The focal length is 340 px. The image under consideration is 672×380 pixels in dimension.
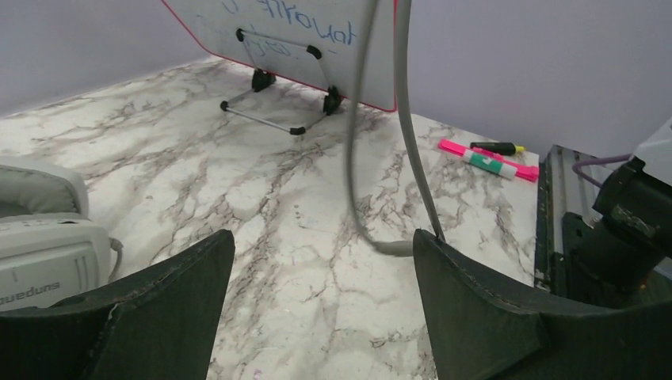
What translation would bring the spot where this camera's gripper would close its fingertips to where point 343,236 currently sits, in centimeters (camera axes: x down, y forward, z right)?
(2.9, 23.7, 1.2)

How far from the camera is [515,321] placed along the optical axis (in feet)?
0.204

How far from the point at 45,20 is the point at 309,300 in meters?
0.563

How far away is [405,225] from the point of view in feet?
1.362

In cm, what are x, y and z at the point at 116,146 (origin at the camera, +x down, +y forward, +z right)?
(-6.5, 46.0, -30.2)

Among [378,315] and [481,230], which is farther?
[481,230]

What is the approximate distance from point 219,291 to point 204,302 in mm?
16

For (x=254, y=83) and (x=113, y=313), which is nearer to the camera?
(x=113, y=313)

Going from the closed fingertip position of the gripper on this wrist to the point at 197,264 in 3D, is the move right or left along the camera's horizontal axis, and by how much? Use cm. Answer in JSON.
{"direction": "left", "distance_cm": 3.7}

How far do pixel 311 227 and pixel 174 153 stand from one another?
0.738 ft

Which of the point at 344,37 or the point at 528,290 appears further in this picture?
the point at 344,37

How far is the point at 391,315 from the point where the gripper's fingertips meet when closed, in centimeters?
19.7

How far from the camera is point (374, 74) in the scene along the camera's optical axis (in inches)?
20.06

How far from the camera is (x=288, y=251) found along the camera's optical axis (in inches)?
14.07

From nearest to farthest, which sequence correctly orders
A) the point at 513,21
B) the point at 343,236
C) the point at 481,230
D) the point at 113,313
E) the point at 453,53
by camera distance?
1. the point at 113,313
2. the point at 343,236
3. the point at 481,230
4. the point at 513,21
5. the point at 453,53

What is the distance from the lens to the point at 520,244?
0.417 metres

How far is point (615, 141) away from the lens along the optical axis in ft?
1.918

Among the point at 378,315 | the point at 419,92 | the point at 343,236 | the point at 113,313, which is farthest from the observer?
the point at 419,92

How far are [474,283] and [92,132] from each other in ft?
1.828

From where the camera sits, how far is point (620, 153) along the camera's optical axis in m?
0.589

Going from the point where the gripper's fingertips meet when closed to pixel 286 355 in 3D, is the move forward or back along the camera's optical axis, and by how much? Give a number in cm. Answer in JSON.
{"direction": "forward", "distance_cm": 12.3}

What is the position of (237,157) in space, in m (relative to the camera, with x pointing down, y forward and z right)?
(-0.051, 0.479, -0.143)

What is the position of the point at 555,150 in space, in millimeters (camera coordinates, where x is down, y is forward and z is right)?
(-81, 627, 398)

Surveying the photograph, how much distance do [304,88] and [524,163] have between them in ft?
1.433

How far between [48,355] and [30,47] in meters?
0.640

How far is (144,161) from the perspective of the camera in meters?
0.442

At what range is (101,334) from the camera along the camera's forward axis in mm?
63
